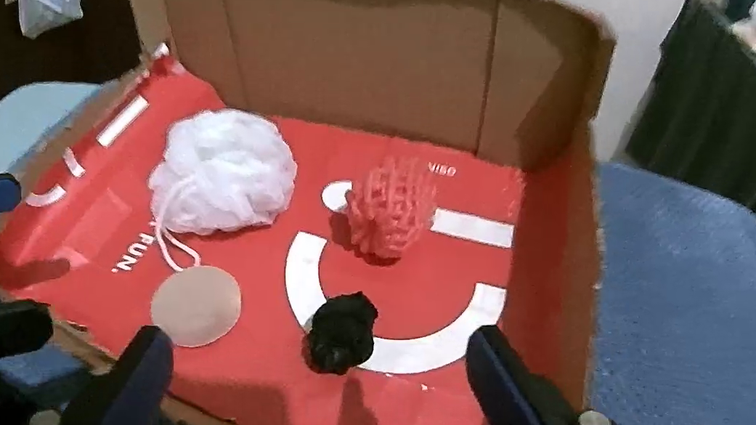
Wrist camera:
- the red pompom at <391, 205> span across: 6.3 cm
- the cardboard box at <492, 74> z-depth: 28.0 cm
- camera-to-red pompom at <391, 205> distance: 23.5 cm
